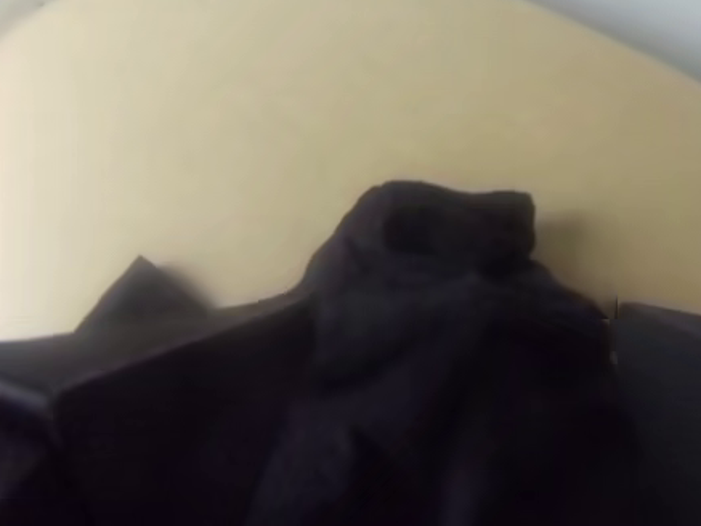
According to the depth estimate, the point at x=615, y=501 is 12.6 cm from the camera.
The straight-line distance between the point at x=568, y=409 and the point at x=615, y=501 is 3.0 cm.
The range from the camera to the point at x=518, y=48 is 24.8 cm.
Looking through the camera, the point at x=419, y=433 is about 13.8 cm away.
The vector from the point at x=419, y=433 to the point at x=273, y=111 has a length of 17.2 cm.
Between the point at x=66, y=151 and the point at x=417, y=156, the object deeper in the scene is the point at x=66, y=151.
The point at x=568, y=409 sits 13.5 cm from the camera.
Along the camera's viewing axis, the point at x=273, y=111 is 25.4 cm out.
